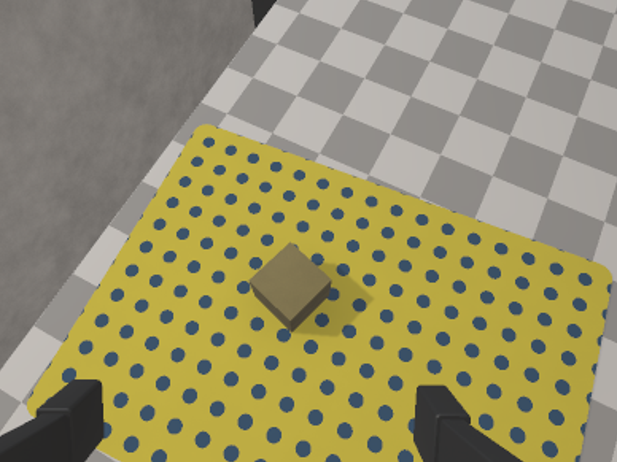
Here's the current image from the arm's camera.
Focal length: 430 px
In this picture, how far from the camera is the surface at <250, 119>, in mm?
It's roughly 464 millimetres from the lens.

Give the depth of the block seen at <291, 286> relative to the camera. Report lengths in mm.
335 millimetres or so.

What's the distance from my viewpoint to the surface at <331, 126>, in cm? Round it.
Roughly 46 centimetres from the viewpoint.

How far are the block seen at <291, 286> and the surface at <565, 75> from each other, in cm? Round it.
Roughly 40 centimetres in a straight line.

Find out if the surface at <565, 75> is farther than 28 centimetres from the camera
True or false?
True

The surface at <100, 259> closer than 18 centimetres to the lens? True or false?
False

